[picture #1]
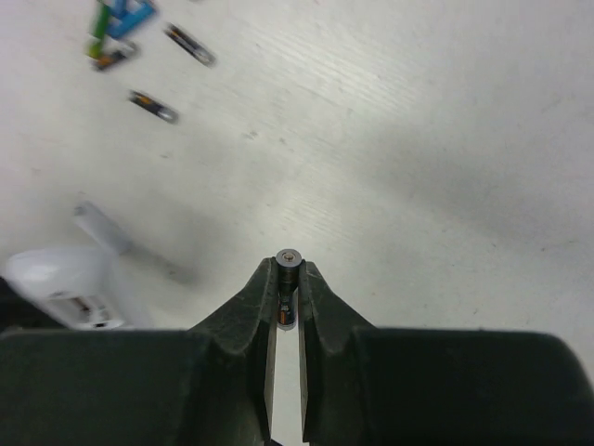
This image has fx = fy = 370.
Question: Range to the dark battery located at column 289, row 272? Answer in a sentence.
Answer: Relative to the camera, the dark battery located at column 289, row 272 sits at a depth of 13.6 cm.

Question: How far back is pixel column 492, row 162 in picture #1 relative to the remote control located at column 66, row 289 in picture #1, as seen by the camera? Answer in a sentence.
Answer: The depth offset of pixel column 492, row 162 in picture #1 relative to the remote control located at column 66, row 289 in picture #1 is 8.8 cm.

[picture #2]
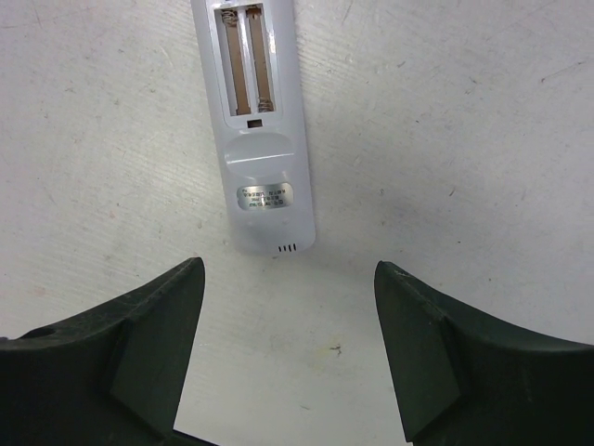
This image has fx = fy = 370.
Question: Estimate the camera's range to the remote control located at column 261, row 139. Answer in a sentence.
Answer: The camera is separated from the remote control located at column 261, row 139 by 17.2 cm.

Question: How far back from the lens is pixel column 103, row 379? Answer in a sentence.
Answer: Seen from the camera, pixel column 103, row 379 lies at a depth of 7.0 cm.

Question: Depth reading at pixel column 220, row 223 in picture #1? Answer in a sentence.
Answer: Seen from the camera, pixel column 220, row 223 in picture #1 lies at a depth of 31.9 cm.

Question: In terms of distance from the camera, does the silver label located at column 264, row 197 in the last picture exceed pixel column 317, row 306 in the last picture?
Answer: no

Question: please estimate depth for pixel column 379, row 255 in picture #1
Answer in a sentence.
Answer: As far as I can tell, pixel column 379, row 255 in picture #1 is 29.4 cm from the camera.

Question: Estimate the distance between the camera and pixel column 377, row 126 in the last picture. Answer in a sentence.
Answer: From where the picture was taken, pixel column 377, row 126 in the last picture is about 18.7 cm away.

